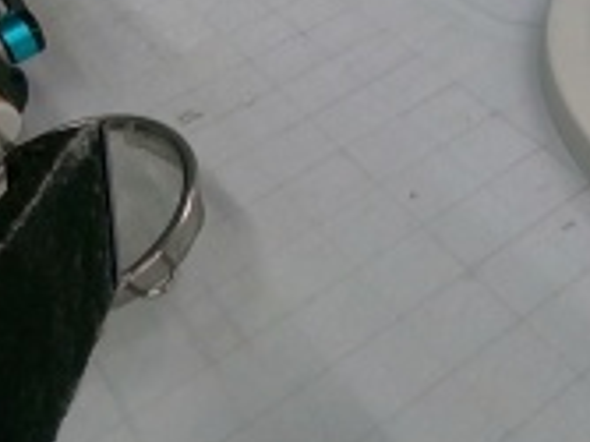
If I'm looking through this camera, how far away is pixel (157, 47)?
28.9 centimetres
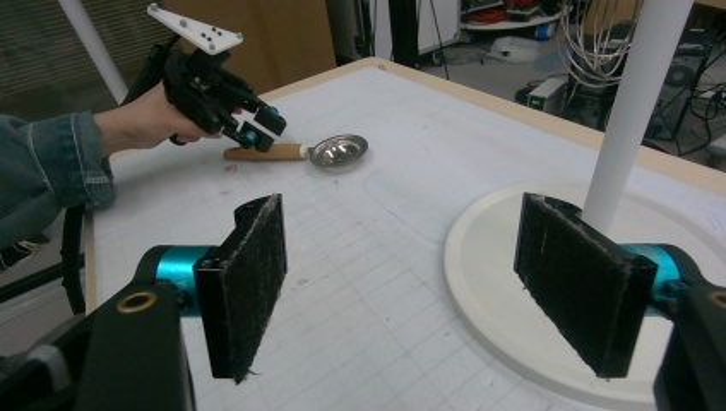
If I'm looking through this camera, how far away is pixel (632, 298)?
6.7 centimetres
